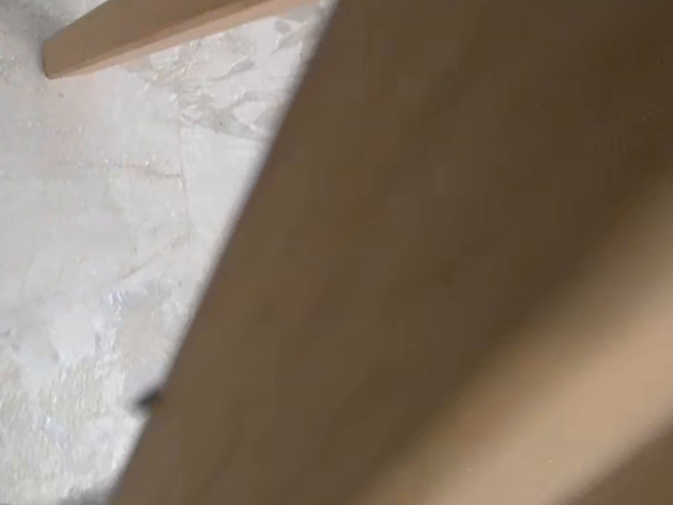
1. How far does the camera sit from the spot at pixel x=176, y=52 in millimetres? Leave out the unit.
246
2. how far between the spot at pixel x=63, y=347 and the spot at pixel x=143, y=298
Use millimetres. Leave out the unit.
32
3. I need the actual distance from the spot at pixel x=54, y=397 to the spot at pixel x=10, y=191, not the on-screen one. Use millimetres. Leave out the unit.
66
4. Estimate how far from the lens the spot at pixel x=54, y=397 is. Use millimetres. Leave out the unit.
194
